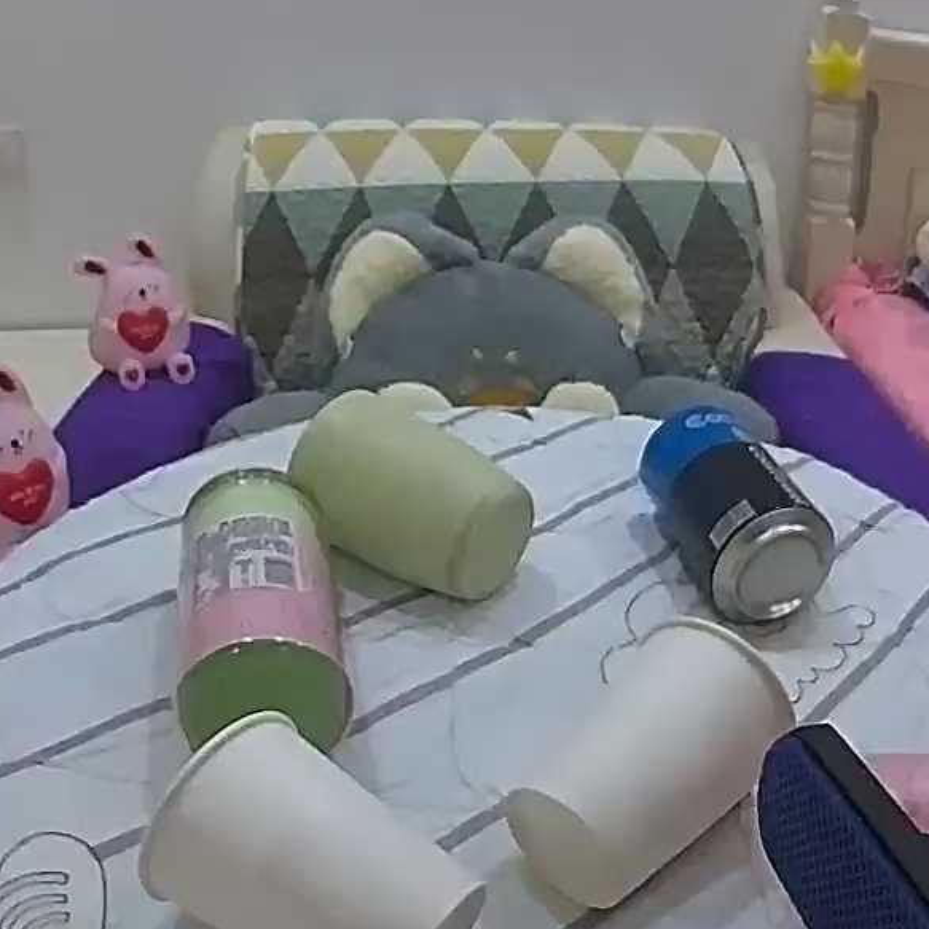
When the blue can @ (736, 520) is spotted after the pale green cup during a straight side-to-side glance across the photo, toward which side, right or left, is the glance moving?
Right.
Someone behind the camera has a finger on the green-pink can @ (266, 607). Should I tell them to slide it right or left to reach the blue can @ (736, 520)?
Right.
To keep a tool well away from the green-pink can @ (266, 607), on which side of the pale green cup should it wait, right or left in the image?
Right.
